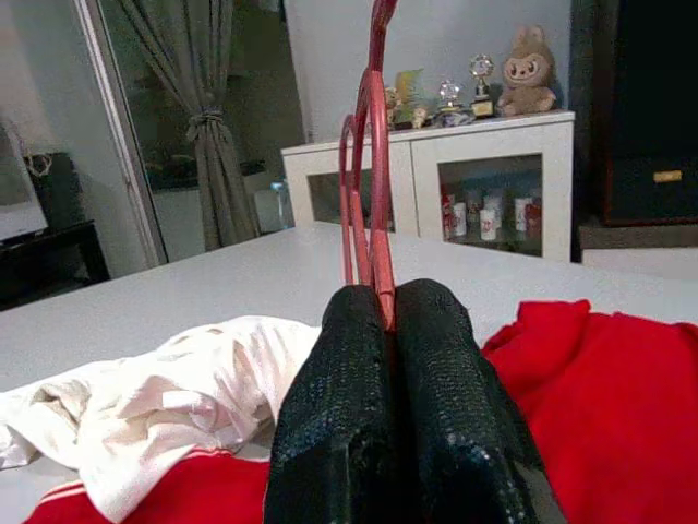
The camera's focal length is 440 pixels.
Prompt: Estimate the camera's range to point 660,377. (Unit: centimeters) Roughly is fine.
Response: About 30 centimeters

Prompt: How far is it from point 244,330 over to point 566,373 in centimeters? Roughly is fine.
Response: About 25 centimeters

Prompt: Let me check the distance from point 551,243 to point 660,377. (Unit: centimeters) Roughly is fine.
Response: About 82 centimeters

